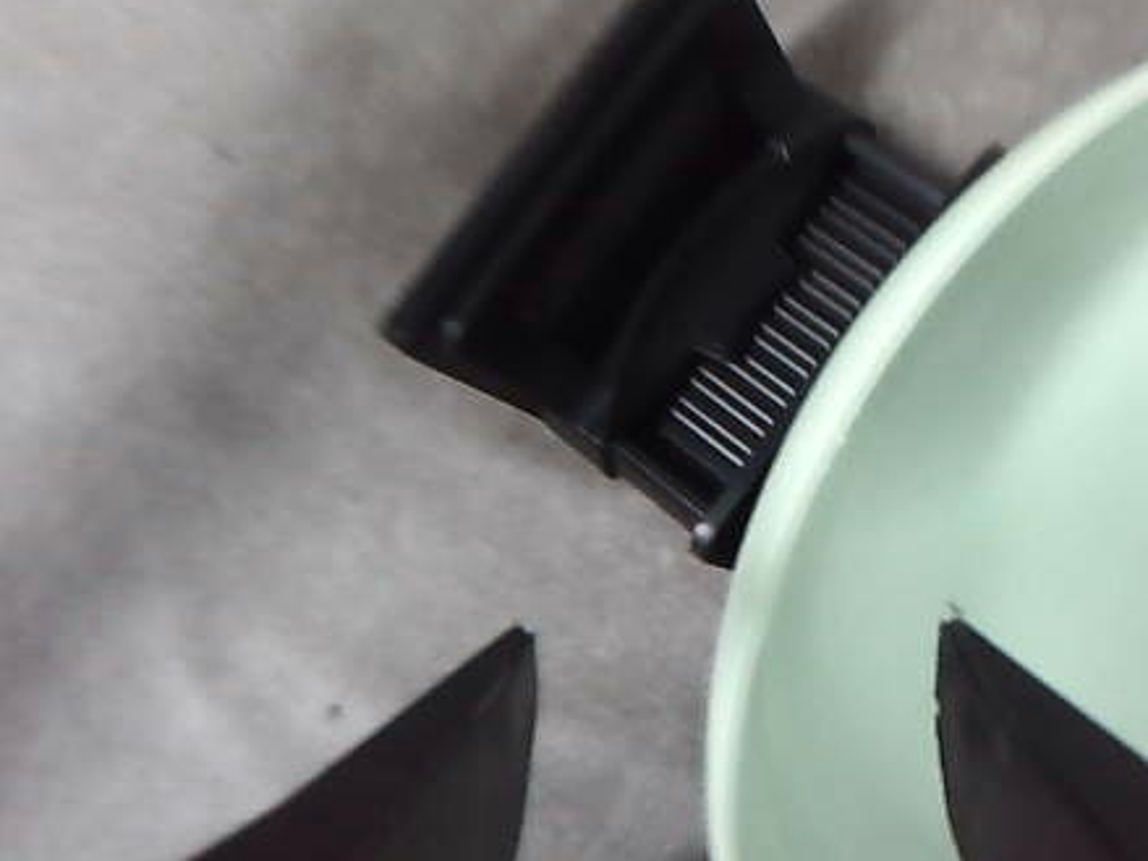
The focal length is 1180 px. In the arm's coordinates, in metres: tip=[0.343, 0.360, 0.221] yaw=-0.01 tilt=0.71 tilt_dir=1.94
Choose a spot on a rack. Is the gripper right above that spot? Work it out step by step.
Rack: pixel (628, 291)
Where the gripper would land: (860, 682)
Error right in the picture ≈ -0.070 m
Error up in the picture ≈ 0.095 m
Picture right, in the arm's axes = (cos(yaw), sin(yaw)) = (cos(-0.01), sin(-0.01)) = (1.000, -0.010)
Picture up, in the arm's axes = (-sin(yaw), cos(yaw)) = (0.010, 1.000)
Move = error right · picture right + error up · picture up = -0.070 · (1.000, -0.010) + 0.095 · (0.010, 1.000) = (-0.069, 0.096) m
Target = tip + move = (0.343, 0.360) + (-0.069, 0.096) = (0.274, 0.456) m
Distance to move = √((-0.069)² + 0.096²) = 0.118 m
Lined up (within 0.02 m)? 0.118 ≥ 0.02, so no
